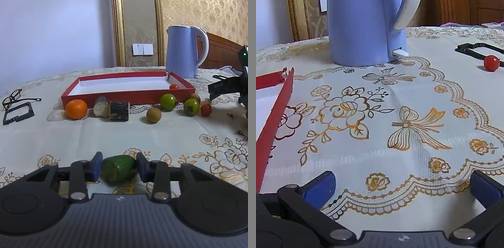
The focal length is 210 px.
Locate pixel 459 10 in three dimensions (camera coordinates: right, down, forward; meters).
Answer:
(0.365, -0.546, 0.848)

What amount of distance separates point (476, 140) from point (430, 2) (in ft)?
2.978

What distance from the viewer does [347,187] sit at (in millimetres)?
154

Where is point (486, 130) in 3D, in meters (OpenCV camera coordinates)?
(0.106, 0.006, 0.191)

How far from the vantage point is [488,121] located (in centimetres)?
20.0

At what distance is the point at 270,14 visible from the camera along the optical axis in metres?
0.728

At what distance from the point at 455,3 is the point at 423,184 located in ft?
3.177

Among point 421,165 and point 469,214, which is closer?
point 469,214

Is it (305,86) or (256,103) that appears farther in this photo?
(305,86)

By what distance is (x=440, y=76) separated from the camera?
291mm

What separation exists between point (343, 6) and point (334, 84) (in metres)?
0.128

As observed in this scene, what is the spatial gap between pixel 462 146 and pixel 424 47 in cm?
29.4

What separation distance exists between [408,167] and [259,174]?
0.418 ft

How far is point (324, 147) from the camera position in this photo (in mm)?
192

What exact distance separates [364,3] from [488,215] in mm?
317

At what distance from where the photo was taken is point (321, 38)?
0.538m

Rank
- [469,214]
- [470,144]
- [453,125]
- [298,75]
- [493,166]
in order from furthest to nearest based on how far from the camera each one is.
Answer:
[298,75]
[453,125]
[470,144]
[493,166]
[469,214]

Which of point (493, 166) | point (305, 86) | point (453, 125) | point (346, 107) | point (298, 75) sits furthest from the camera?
point (298, 75)

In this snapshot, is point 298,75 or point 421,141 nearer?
point 421,141

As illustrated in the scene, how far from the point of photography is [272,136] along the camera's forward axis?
0.190m

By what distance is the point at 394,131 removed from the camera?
0.201m

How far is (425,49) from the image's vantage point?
0.395m

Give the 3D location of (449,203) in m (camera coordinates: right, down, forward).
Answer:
(0.048, 0.056, 0.134)
